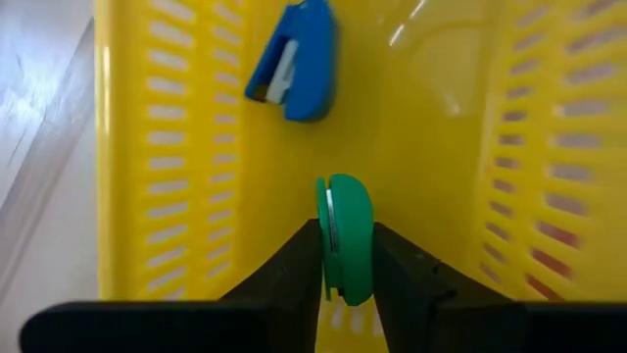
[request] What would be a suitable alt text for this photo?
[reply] A black gripper holds a small green stapler above a yellow slotted bin with a small blue stapler inside.
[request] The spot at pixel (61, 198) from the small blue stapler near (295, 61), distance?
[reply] Roughly 0.150 m
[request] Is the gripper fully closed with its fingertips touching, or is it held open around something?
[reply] It is held partly open, with its fingers on either side of an object.
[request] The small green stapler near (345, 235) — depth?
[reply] Roughly 0.095 m
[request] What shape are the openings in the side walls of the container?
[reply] They are narrow, elongated slots with rounded ends.
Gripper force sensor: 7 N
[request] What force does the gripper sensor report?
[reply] 7 N
